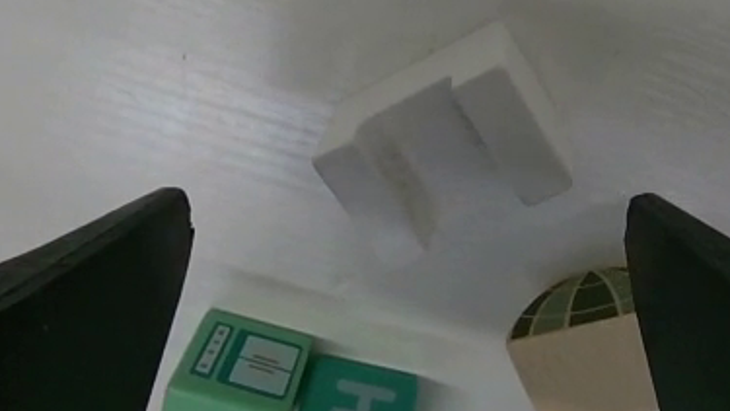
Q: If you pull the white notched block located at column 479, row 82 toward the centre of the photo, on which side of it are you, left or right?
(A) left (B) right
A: A
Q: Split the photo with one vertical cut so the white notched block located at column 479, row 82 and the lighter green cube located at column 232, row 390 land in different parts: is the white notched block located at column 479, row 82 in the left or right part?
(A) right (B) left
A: A
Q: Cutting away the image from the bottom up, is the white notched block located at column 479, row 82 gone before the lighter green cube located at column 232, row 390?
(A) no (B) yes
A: A
